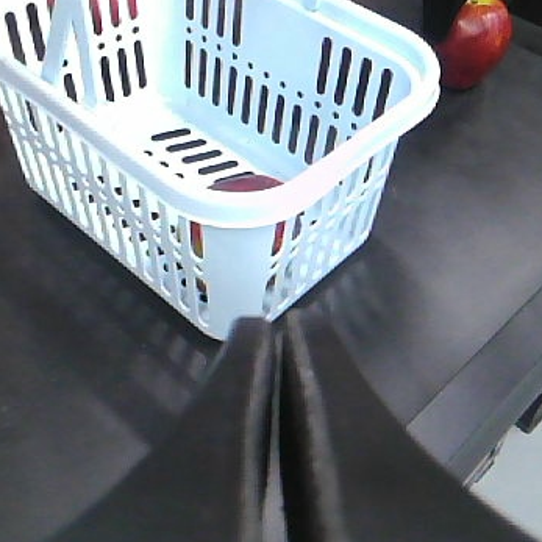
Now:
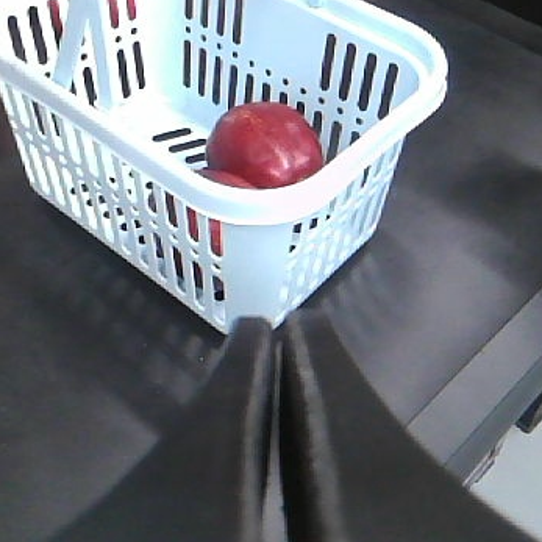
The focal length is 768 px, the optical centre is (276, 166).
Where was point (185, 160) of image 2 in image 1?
[182, 159]
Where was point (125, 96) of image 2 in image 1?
[125, 94]
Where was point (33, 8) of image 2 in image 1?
[32, 5]
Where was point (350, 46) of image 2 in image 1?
[346, 50]
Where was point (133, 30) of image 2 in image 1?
[135, 29]
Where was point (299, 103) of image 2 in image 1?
[296, 107]
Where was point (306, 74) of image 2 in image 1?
[303, 77]
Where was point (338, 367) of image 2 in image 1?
on the gripper
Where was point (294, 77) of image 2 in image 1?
[291, 80]
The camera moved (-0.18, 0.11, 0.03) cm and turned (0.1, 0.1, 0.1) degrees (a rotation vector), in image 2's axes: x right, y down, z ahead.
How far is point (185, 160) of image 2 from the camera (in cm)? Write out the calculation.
In image 1: (182, 159)
Lens distortion: small
With the camera's turn undone = (182, 159) rotated by (-0.1, -0.1, -0.1) degrees = (181, 161)
Shift in x = 181 - 185 = -4 px, too small to triangulate
Estimated depth ≈ 59.7 cm
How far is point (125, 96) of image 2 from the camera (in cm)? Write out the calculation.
In image 1: (125, 94)
Lens distortion: small
With the camera's turn undone = (125, 94) rotated by (-0.1, -0.1, -0.1) degrees = (124, 96)
Shift in x = 124 - 125 = -1 px, too small to triangulate
Estimated depth ≈ 62.1 cm
